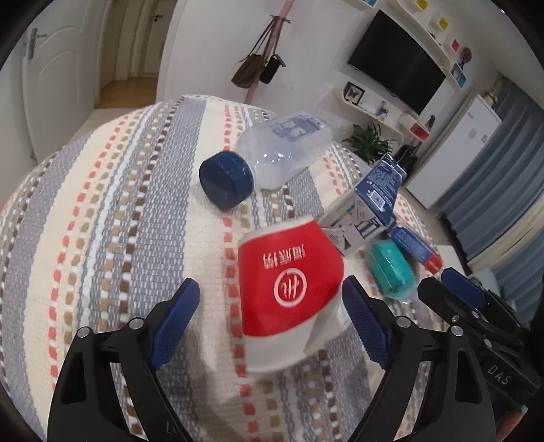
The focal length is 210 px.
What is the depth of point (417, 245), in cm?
17.5
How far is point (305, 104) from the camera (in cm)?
154.7
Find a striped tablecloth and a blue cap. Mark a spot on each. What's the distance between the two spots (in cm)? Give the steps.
Striped tablecloth: pixel (101, 203), depth ~ 11.5 cm
Blue cap: pixel (225, 179), depth ~ 13.0 cm
Difference across the image ~ 9.6 cm
Depth difference = 13.0 - 11.5 = 1.5 cm
Distance = sqrt(difference across the image**2 + depth difference**2) = sqrt(9.6**2 + 1.5**2) = 9.7 cm
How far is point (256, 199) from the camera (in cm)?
17.5
